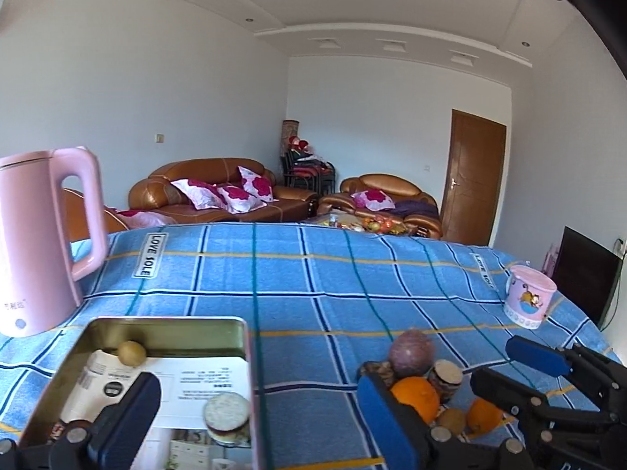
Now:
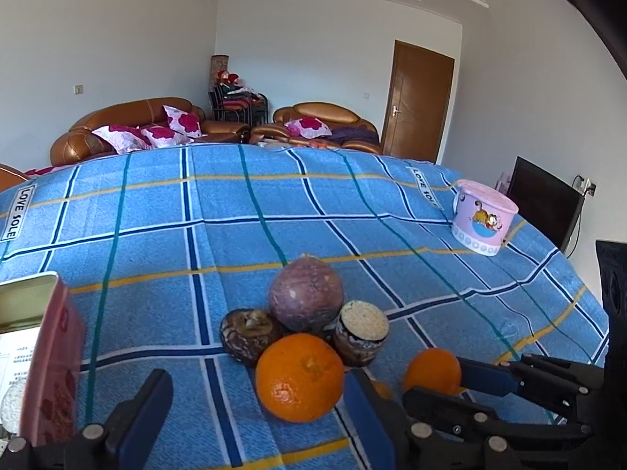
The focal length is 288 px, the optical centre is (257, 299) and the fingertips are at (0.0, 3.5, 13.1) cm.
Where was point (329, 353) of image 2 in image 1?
[432, 388]
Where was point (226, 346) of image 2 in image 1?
[363, 384]
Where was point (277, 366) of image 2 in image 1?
[405, 393]
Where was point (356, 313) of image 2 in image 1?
[444, 367]
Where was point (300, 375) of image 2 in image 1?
[419, 398]
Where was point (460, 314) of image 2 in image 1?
[506, 373]
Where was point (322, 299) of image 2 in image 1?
[425, 357]
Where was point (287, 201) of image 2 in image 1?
[384, 283]
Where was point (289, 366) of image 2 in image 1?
[412, 393]
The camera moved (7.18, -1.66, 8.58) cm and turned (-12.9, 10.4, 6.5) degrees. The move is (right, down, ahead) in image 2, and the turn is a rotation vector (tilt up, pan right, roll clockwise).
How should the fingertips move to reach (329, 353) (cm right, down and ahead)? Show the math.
In image 1: (432, 388)
Lens distortion: too large to triangulate
Estimated depth: about 13.8 cm
Right of the camera: about 3.6 cm
Down from the camera: about 2.7 cm
From the fingertips = (right, down, depth) - fingertips = (3.6, 2.7, 13.8) - (0.0, 3.5, 13.1) = (3.6, -0.8, 0.7) cm
Is that point where the fingertips would close? maybe
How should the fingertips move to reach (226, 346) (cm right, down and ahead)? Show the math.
In image 1: (363, 384)
Lens distortion: too large to triangulate
Estimated depth: about 16.8 cm
Right of the camera = (x - centre x) * depth / focal length = (226 - 257) * 16.8 / 288 = -1.8 cm
Down from the camera = (y - centre y) * depth / focal length = (346 - 299) * 16.8 / 288 = 2.7 cm
From the fingertips = (right, down, depth) - fingertips = (-1.8, 2.7, 16.8) - (0.0, 3.5, 13.1) = (-1.8, -0.8, 3.7) cm
Is that point where the fingertips would close? no
